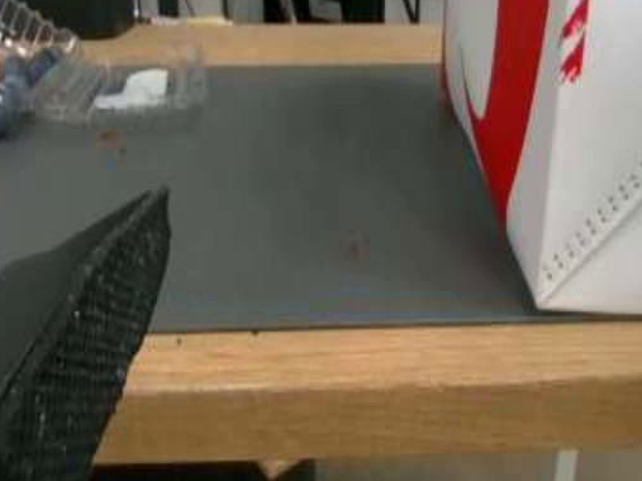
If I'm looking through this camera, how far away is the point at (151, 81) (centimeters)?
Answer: Approx. 56.3 centimeters
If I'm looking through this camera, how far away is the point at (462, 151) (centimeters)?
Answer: Approx. 38.3 centimeters
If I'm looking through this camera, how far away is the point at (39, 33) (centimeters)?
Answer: Approx. 56.6 centimeters
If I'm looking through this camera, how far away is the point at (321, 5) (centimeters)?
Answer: Approx. 274.3 centimeters
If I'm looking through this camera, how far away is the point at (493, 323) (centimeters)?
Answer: Approx. 22.4 centimeters
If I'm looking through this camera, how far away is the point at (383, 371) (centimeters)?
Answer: Approx. 20.5 centimeters
